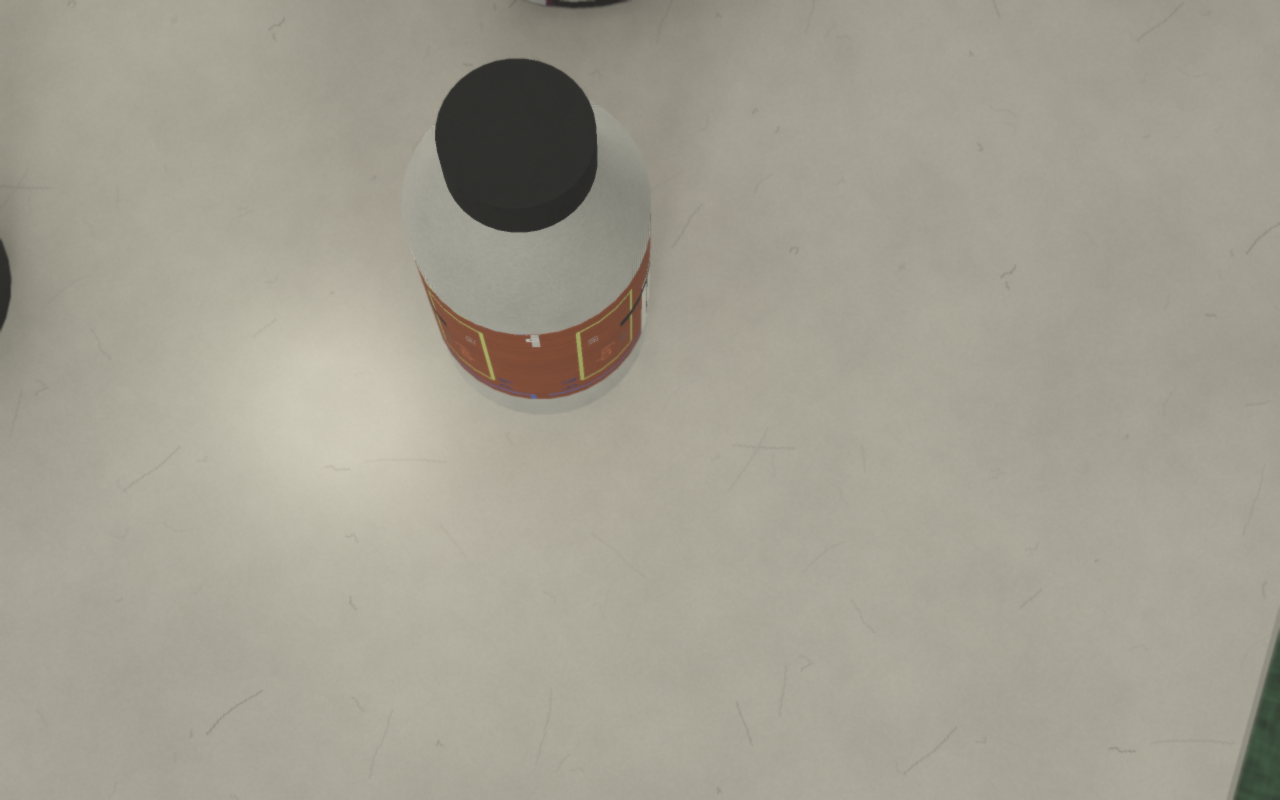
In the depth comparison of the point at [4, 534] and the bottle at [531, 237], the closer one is the bottle at [531, 237].
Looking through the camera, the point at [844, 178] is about 0.455 metres away.
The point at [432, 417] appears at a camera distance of 0.439 metres.
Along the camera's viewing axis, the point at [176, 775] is 0.418 metres out.
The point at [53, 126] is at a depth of 0.458 metres.
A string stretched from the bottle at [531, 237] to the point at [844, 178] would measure 0.131 metres.
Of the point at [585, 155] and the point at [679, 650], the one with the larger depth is the point at [679, 650].
